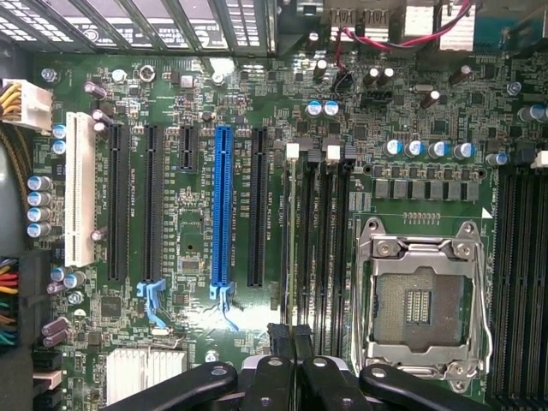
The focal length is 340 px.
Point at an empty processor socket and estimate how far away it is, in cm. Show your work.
Position in the image: (419, 295)
Endpoints: (366, 307), (485, 297)
Size in the image = sqrt((485 - 366)**2 + (307 - 297)**2) = 119 px
Actual size ~ 6.9 cm
Depth = focal length * actual size / size in the image = 340 * 6.9 / 119 = 19.7 cm
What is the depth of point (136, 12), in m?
0.15
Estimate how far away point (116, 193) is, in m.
0.20
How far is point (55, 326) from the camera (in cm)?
19.6
